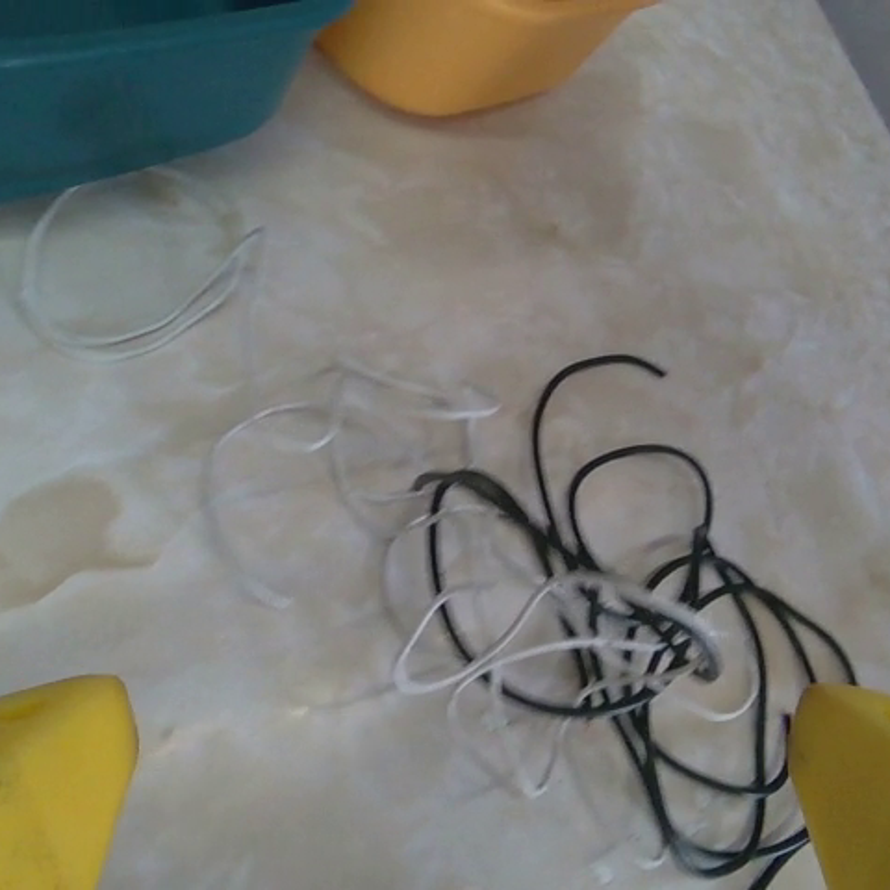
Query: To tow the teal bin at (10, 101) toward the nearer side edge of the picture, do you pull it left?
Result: yes
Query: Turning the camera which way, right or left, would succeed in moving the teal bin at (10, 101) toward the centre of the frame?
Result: left
